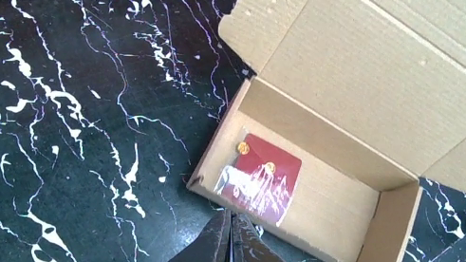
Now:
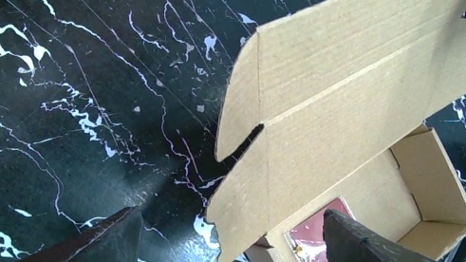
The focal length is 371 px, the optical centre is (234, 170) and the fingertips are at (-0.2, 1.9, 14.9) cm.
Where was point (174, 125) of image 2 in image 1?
[220, 76]
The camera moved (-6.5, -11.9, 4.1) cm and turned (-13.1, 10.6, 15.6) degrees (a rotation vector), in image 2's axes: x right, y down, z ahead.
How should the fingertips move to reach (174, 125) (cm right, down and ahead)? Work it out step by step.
In image 1: (220, 76)
Lens distortion: small
With the camera's turn undone = (220, 76) rotated by (13.1, -10.6, -15.6) degrees = (105, -7)
Parallax in y = -7 - 125 = -132 px
Pixels from centre = -7 - 170 = -177 px
Depth = (focal length * move down - pixels from centre * move ahead) / parallax = (371 * (-11.9) - (-177) * 4.1) / (-132) = (-4414.9 - (-725.7)) / (-132) = -3689.2 / (-132) = 27.9 cm
Right of the camera = (x - centre x) * depth / focal length = (174 - 234) * 27.9 / 371 = -4.5 cm
Down from the camera = (y - centre y) * depth / focal length = (125 - 170) * 27.9 / 371 = -3.4 cm
Offset = (right, down, depth) - fingertips = (-4.5, -3.4, 27.9) - (-0.2, 1.9, 14.9) = (-4.3, -5.3, 13.0) cm
Is that point where the fingertips would close? no
